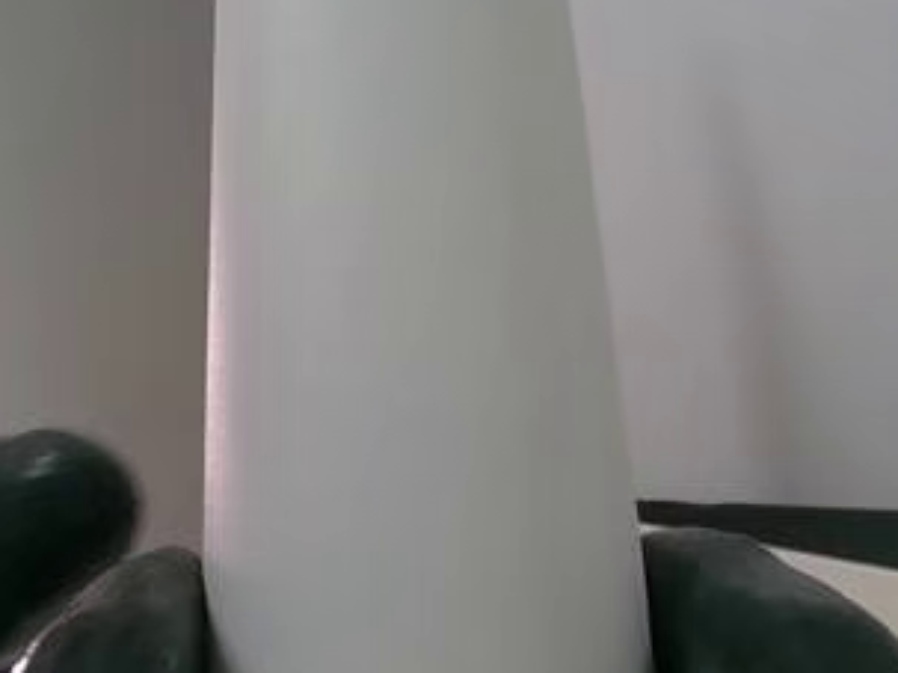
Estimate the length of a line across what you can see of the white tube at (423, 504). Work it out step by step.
Physical size ≈ 2.9 cm
Endpoints: (211, 504), (629, 504)
Apparent size = 629 - 211 = 418 px
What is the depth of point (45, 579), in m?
0.14
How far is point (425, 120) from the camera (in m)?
0.09
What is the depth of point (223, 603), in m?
0.08
